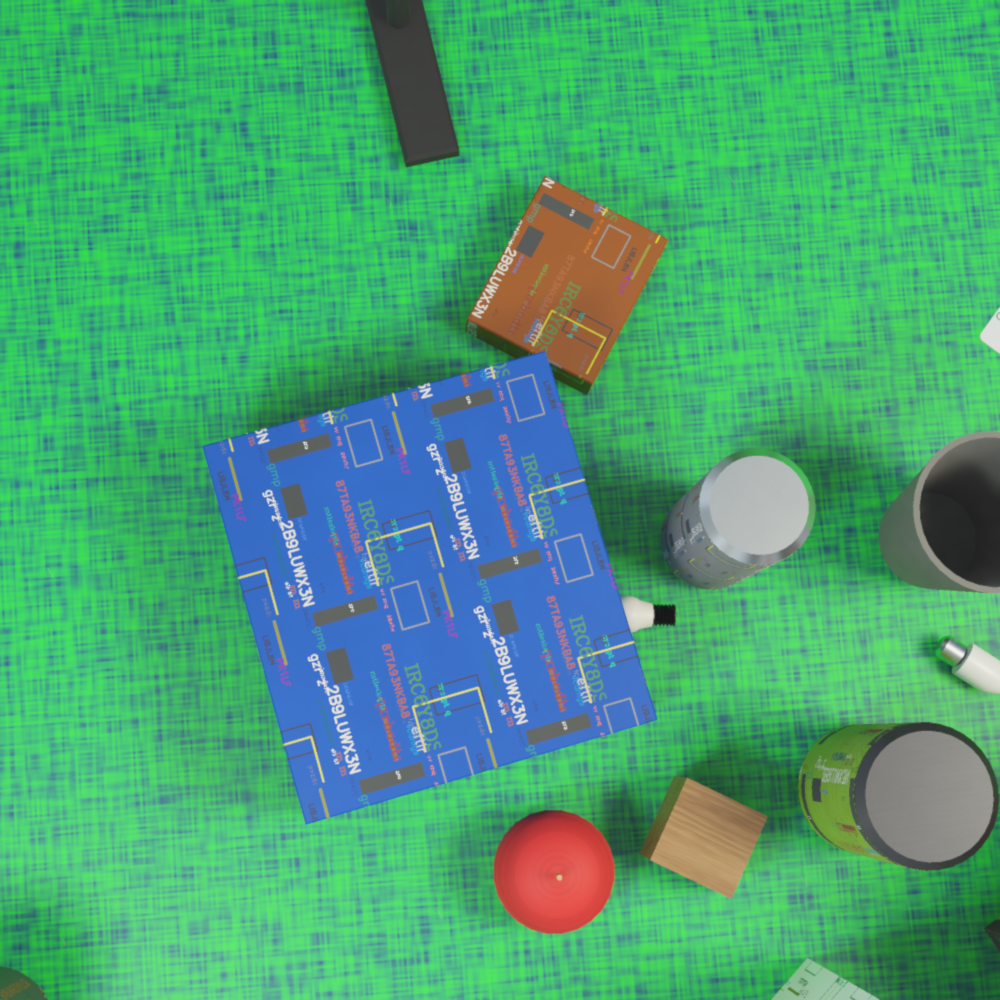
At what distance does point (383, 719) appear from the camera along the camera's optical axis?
2.499 feet

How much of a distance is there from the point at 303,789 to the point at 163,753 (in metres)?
0.117

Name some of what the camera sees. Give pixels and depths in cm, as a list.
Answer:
- cube (703, 835): 80.1 cm
- bulb (647, 613): 84.4 cm

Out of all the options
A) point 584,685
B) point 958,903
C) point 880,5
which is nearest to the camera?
point 584,685

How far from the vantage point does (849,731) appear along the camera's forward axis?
0.810 meters

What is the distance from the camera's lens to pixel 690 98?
35.53 inches

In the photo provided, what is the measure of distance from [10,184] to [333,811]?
0.386 metres

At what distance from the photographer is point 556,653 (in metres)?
0.770

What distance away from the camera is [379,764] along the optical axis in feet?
2.489

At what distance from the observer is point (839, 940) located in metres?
0.840

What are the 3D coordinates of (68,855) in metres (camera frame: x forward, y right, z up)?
(0.830, -0.219, -0.181)

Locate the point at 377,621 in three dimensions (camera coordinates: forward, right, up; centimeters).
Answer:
(76.8, -5.8, -5.7)

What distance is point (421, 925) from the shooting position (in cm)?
83.2

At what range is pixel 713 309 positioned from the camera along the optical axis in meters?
0.886

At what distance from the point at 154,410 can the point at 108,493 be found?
5.0 cm

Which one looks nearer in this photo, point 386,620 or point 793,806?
point 386,620

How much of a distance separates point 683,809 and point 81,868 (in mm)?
306

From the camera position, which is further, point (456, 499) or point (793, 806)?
point (793, 806)
